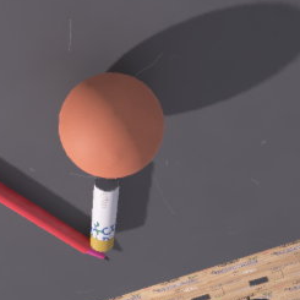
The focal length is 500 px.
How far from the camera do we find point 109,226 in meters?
0.29

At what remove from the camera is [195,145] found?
28.3 centimetres

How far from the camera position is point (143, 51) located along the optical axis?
0.24 meters

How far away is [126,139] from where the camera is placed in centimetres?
21.5

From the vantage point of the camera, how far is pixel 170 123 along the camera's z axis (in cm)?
27.1

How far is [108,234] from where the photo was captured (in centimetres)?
29.9

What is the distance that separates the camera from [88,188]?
0.962ft

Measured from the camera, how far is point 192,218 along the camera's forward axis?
0.32 metres

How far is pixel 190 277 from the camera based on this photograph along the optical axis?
146.8 cm
